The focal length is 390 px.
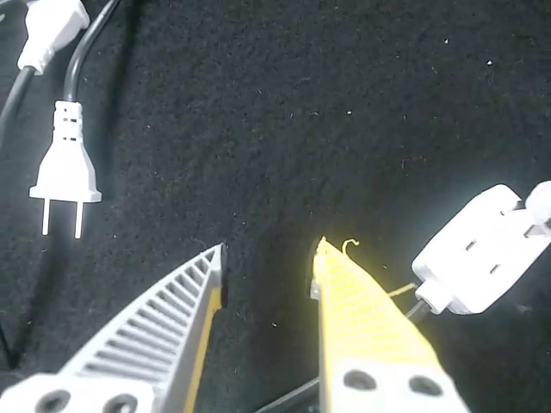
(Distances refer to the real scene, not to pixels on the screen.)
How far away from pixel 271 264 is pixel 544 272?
4.54 inches

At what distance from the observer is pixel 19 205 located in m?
0.158

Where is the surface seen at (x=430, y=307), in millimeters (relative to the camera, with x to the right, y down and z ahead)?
(65, 42, 155)

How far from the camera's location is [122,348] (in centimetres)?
8.4

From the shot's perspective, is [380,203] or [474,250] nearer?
[474,250]

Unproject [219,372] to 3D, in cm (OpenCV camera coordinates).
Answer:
(-1.7, 6.6, 15.0)

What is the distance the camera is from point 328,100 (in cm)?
17.8

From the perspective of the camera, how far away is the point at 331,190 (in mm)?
168

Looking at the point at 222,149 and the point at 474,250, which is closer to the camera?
the point at 474,250

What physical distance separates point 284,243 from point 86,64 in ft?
0.387

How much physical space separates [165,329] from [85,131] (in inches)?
4.38

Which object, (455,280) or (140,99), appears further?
(140,99)

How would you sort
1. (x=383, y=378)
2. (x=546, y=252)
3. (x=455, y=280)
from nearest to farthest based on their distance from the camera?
(x=383, y=378)
(x=455, y=280)
(x=546, y=252)

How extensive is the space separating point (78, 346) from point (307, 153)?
119mm

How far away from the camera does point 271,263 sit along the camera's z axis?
160 mm

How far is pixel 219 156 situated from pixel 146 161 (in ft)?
0.101

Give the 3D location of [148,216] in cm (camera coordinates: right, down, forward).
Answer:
(-4.8, 0.7, 16.1)

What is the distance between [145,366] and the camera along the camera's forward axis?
7.9 centimetres

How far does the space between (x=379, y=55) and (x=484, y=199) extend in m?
0.081

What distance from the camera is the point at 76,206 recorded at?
159 millimetres

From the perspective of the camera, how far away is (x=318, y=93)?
17.8cm

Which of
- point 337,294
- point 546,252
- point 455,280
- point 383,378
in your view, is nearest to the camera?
point 383,378

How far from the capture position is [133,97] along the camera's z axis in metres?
0.173
